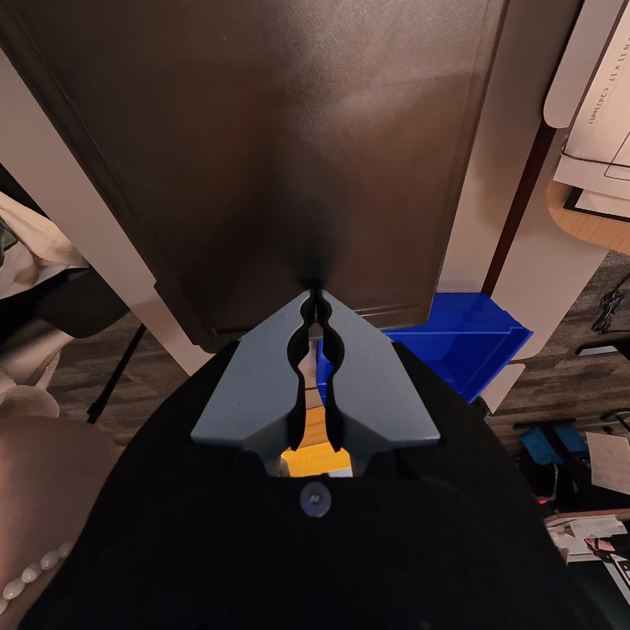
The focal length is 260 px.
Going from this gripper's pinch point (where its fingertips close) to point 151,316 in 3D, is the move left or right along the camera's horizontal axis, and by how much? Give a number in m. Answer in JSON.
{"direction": "left", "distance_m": 0.275}

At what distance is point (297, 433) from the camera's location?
7.8 cm

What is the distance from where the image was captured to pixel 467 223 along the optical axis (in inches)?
14.22

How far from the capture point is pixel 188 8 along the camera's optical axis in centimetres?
7.7

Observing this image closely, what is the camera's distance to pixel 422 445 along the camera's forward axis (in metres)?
0.063

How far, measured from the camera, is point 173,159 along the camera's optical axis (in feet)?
0.340

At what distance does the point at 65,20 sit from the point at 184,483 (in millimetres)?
132

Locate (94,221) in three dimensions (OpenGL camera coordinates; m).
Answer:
(-0.276, 0.116, -0.331)

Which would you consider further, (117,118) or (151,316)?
(151,316)

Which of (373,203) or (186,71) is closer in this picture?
(186,71)

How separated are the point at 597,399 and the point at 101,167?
3520mm

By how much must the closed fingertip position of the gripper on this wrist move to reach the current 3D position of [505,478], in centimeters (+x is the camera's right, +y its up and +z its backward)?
(4.1, -4.9, 9.6)

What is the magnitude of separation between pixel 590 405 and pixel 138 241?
357.1 centimetres

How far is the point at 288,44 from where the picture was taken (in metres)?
0.084

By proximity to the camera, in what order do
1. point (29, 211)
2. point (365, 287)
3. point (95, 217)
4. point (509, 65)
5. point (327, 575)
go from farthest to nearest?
point (29, 211) > point (95, 217) > point (509, 65) > point (365, 287) > point (327, 575)

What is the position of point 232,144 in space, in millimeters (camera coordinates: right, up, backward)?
(-32, 65, -102)

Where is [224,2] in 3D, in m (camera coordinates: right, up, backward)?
(-0.026, 0.091, -0.077)

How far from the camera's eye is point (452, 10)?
0.082 meters

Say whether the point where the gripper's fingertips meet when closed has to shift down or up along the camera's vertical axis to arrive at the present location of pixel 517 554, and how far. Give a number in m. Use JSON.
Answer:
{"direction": "down", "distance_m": 0.054}

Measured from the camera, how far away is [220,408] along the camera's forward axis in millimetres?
71

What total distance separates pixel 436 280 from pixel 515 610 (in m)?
0.140

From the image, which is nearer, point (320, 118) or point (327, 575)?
point (327, 575)

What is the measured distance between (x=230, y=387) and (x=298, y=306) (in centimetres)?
4.8

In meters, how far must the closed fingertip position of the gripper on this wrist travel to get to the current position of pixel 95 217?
0.338

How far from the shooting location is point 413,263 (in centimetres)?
14.6

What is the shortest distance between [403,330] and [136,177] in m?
0.342

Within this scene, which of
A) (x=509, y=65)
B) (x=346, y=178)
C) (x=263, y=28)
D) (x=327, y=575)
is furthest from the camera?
(x=509, y=65)
